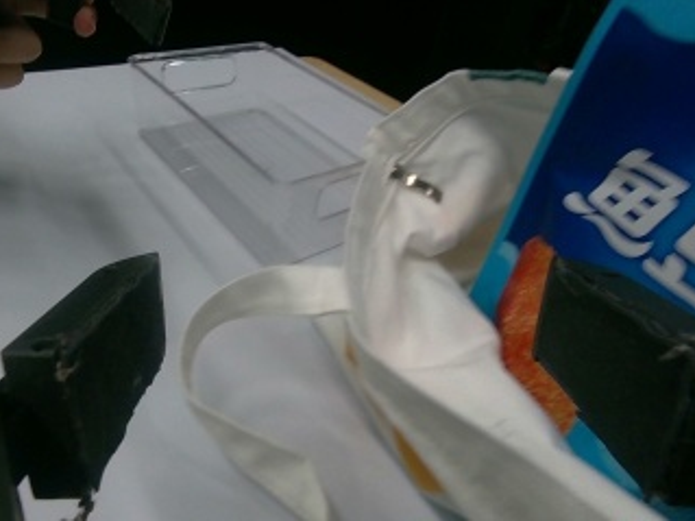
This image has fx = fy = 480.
The distance between the lens and the bag strap at (245, 301) is 21.8 centimeters.
Checking point (406, 319) against point (602, 391), the one with less depth is point (602, 391).
The distance from the bag strap at (245, 301) to point (345, 262) is 5.0 centimeters.
Point (229, 369) appears at a camera distance of 27.9 centimeters.
Looking through the camera, point (469, 437) is about 16.9 centimeters away.
The camera depth at point (345, 262) is 22.2 centimeters.
